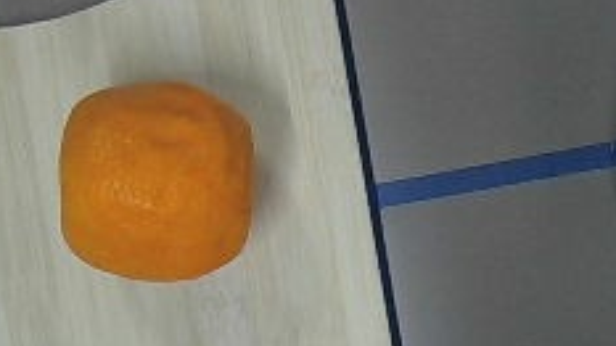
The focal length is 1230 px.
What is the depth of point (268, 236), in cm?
48.6
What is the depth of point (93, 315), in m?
0.491
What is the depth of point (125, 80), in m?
0.485
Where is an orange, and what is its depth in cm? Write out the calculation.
Pixel: (157, 183)
Edge pixels: (157, 80), (157, 281)
Apparent size = 281 − 80 = 201 px
Real size ≈ 7.2 cm
Depth = focal length × real size / apparent size = 1230 × 7.2 / 201 = 44.1 cm
